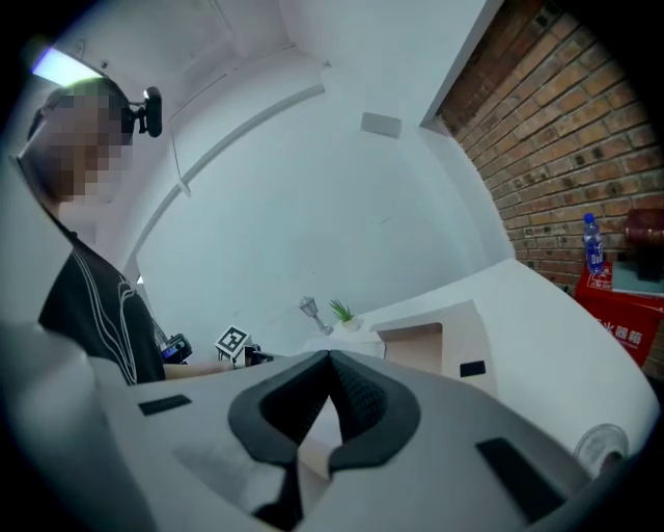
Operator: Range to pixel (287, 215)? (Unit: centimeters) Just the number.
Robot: 81.1
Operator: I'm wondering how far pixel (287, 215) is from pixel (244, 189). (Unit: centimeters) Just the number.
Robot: 34.6
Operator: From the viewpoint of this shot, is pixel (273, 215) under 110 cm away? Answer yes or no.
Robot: yes
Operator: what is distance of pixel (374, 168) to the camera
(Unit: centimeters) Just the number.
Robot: 76.9
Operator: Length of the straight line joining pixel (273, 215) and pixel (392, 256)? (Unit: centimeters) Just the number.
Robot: 68.0
